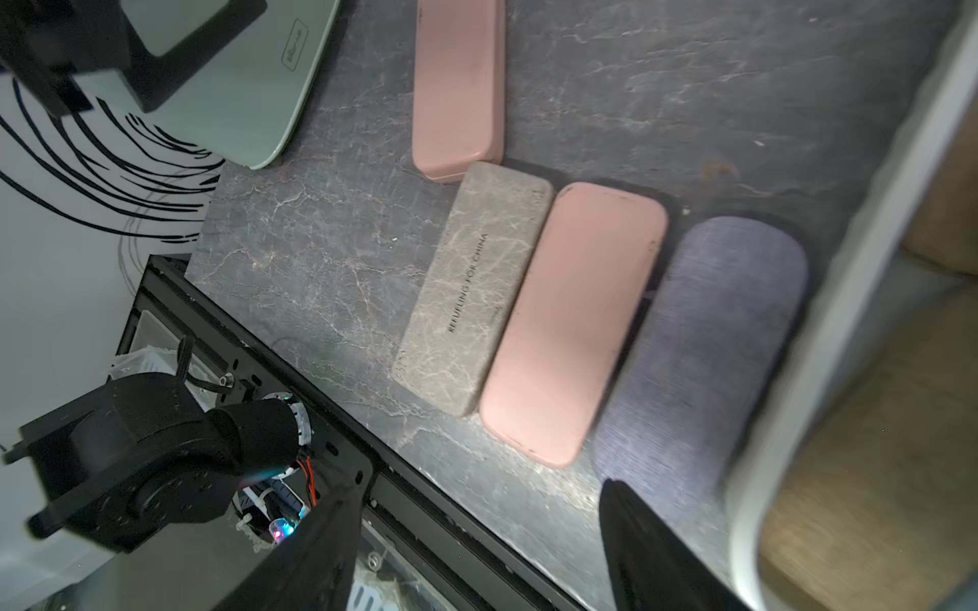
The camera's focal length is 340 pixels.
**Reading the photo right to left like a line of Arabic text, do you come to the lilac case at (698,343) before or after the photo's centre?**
Before.

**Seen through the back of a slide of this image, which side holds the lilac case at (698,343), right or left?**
Left.

